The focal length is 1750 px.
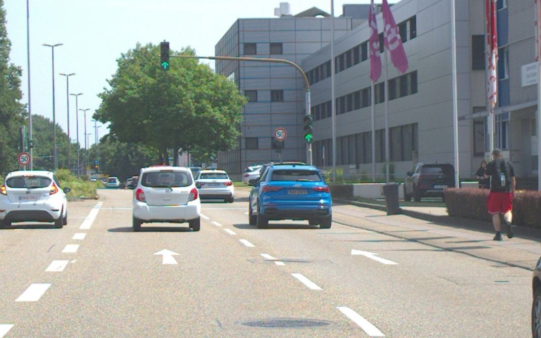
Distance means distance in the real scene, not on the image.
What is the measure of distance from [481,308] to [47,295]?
16.3ft

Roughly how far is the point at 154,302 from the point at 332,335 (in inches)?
163

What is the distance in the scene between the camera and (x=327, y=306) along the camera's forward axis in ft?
63.4

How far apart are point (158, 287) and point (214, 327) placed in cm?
573

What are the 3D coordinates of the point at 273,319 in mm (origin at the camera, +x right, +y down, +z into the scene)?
(31, 1498, 17572)

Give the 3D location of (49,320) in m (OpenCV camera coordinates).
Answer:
(-2.16, 1.48, 17.11)

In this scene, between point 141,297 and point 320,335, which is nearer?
point 320,335

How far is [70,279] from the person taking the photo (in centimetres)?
2336

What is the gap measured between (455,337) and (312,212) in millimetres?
26312

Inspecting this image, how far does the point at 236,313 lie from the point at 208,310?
0.40 meters

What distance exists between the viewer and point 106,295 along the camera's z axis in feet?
67.1

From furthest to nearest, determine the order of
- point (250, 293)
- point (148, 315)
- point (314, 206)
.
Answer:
point (314, 206) > point (250, 293) > point (148, 315)

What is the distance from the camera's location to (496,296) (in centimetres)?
2081

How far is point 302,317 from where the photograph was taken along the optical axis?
1787cm

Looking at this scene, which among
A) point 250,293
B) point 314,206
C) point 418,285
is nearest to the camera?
point 250,293

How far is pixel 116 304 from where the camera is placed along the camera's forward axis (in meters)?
19.5

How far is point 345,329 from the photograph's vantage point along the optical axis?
16.5 metres

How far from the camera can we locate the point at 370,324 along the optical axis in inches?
667

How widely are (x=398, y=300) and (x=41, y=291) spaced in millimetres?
4317

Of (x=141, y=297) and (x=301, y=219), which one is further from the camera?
(x=301, y=219)

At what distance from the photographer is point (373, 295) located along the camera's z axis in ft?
68.4

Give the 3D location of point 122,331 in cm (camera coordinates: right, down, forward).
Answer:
(-136, 148, 1604)

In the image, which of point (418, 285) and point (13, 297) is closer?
point (13, 297)
